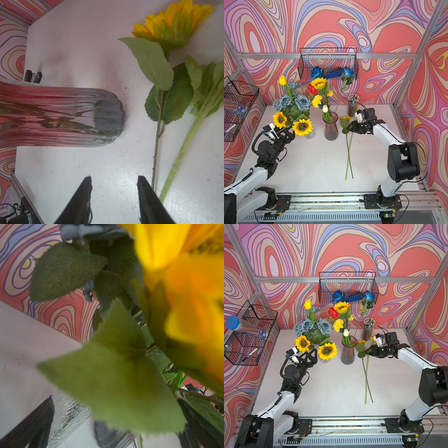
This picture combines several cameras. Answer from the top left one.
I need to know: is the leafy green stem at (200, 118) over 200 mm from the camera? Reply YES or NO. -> NO
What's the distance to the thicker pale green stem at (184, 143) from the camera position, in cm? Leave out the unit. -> 17.6
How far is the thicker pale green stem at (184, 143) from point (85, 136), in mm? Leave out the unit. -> 146
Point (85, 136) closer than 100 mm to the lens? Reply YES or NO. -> NO
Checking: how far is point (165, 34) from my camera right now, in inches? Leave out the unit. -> 5.9
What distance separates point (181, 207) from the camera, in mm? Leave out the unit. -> 179
